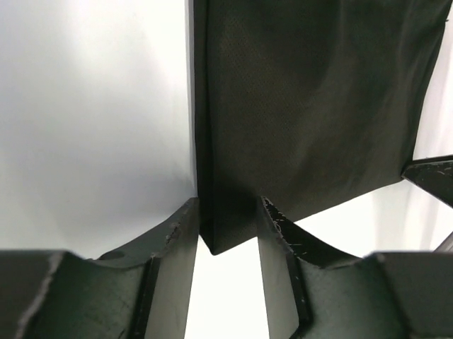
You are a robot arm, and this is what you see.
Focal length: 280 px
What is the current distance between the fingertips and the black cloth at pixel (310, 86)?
0.090 m
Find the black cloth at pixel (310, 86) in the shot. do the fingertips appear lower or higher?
lower
